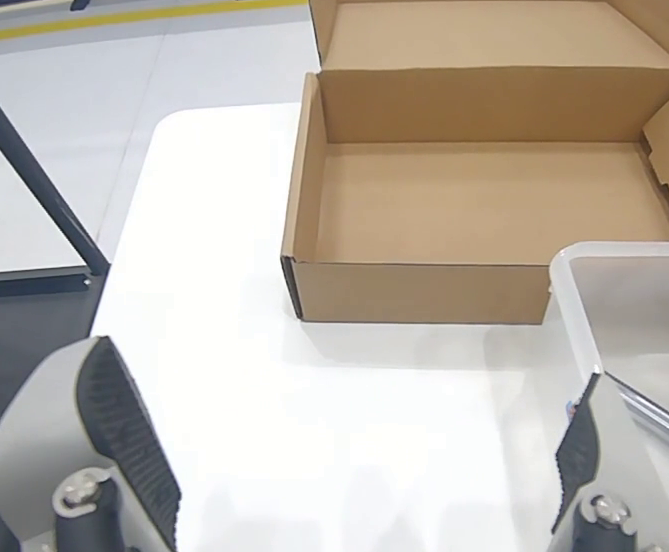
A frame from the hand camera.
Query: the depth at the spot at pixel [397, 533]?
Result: roughly 25.1 centimetres
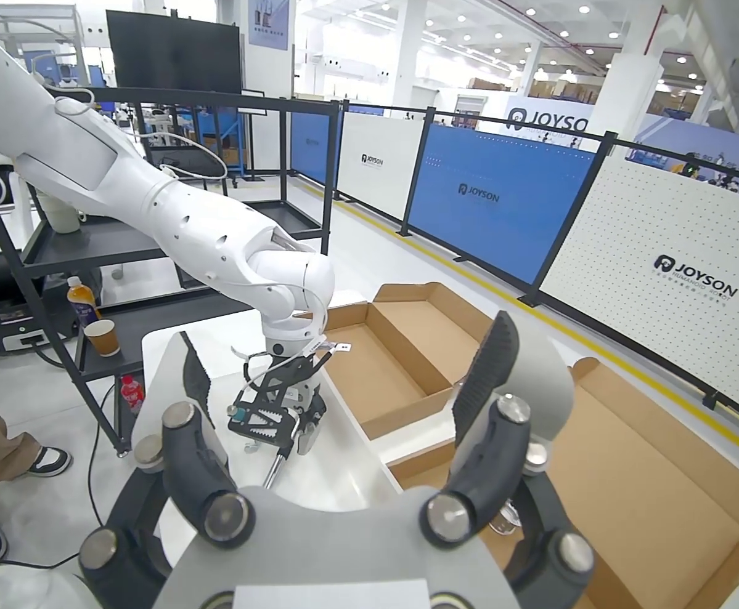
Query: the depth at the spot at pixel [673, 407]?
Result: roughly 140.2 centimetres
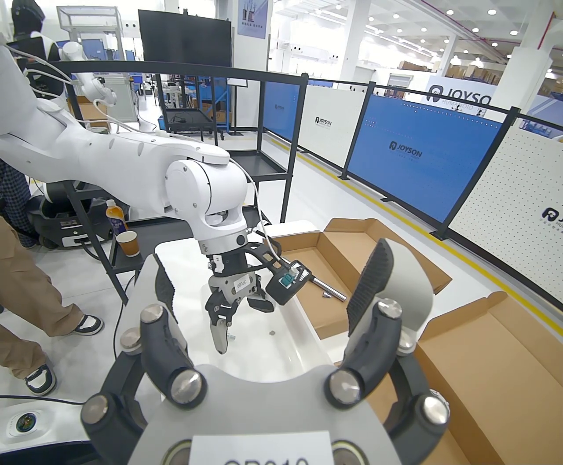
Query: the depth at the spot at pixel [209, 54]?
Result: roughly 215.3 centimetres
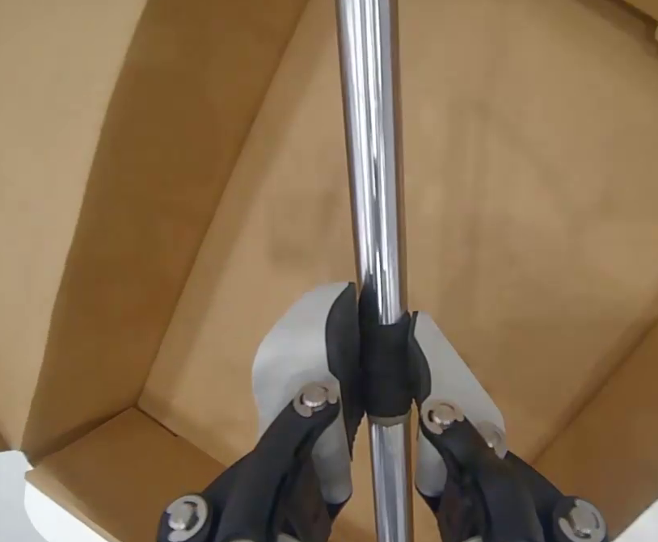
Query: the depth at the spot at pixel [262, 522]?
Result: roughly 6.3 centimetres
